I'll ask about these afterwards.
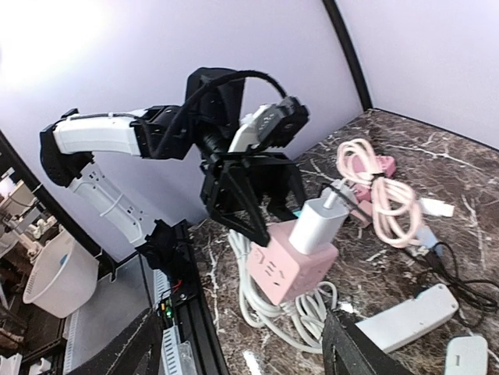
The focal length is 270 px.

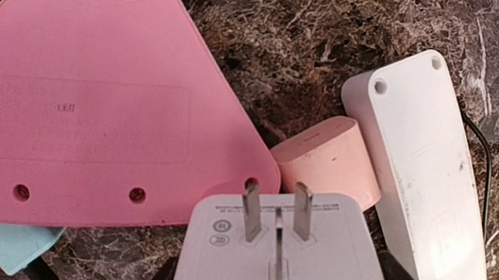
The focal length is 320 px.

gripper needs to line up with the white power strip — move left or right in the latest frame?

Right

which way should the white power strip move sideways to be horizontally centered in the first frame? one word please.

Left

